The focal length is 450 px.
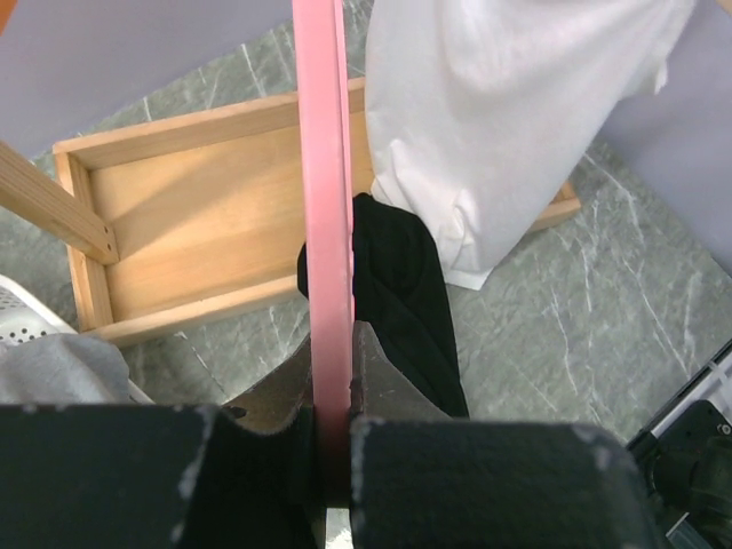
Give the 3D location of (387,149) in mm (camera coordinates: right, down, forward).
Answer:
(25, -143, 499)

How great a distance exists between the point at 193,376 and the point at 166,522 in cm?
50.7

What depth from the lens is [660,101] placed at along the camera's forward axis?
22.00 inches

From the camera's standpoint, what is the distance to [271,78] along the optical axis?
1.976ft

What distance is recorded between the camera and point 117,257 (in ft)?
1.68

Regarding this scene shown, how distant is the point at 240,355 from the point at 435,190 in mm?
285

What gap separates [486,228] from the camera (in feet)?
1.50

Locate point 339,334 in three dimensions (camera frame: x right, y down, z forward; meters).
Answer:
(-0.004, 0.010, 0.078)

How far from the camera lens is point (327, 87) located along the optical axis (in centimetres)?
7.1

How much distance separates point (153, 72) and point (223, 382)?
1.317ft

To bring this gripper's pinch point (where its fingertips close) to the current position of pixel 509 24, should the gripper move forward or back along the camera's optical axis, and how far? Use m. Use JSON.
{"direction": "forward", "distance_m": 0.171}

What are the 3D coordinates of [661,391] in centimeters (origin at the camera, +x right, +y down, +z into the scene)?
(36.2, 13.9, 53.9)

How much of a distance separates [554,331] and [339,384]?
0.53m

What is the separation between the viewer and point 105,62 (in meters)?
0.52

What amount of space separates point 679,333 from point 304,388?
0.63 meters

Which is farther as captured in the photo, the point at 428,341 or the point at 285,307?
the point at 285,307

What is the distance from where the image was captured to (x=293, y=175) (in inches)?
22.13

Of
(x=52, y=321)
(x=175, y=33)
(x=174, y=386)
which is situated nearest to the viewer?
(x=52, y=321)

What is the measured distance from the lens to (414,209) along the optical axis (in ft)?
1.65

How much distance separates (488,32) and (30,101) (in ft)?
1.63

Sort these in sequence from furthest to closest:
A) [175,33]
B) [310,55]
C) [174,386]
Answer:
[175,33] > [174,386] > [310,55]

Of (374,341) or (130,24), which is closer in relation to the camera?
(374,341)

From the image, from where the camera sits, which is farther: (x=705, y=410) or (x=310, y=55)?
(x=705, y=410)

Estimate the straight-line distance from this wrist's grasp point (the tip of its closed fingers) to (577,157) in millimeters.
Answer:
266

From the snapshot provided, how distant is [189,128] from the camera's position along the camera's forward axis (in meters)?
0.53

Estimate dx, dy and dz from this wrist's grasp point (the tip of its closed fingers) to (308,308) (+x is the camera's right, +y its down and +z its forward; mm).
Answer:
(-60, 18, 376)

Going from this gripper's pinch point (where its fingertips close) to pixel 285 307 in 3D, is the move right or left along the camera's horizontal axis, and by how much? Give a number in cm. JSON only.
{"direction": "left", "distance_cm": 8.7}
